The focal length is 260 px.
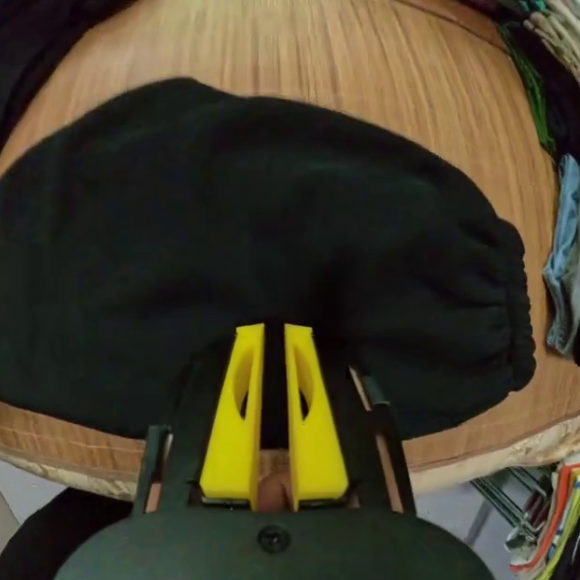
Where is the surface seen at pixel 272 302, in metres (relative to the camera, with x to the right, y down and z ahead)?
(-0.013, 0.009, 0.188)

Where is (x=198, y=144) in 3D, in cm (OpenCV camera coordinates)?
(-6.8, -11.5, 18.2)

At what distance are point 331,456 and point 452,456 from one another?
280mm

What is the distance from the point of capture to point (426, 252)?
18.1cm

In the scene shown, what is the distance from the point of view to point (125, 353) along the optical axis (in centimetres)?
17.3

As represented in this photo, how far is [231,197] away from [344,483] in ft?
0.608

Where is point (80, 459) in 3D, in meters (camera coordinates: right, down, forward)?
(-0.235, 0.175, 0.188)

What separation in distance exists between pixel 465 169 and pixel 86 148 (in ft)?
1.216

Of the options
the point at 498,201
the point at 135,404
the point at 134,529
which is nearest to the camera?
the point at 134,529

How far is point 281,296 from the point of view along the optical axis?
0.618 feet

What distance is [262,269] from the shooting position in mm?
187

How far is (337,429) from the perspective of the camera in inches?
2.73

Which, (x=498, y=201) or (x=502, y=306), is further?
(x=498, y=201)

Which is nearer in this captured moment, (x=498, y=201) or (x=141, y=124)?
(x=141, y=124)

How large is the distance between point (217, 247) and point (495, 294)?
0.221 meters

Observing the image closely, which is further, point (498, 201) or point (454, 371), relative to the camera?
point (498, 201)

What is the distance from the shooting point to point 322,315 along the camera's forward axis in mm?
189

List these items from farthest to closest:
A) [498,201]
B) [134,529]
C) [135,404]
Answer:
[498,201] → [135,404] → [134,529]

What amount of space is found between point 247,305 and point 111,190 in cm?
14.7

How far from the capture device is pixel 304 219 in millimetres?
186

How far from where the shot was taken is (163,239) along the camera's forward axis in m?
0.181

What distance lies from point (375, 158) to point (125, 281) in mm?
218

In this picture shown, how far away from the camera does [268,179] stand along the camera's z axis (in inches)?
7.40
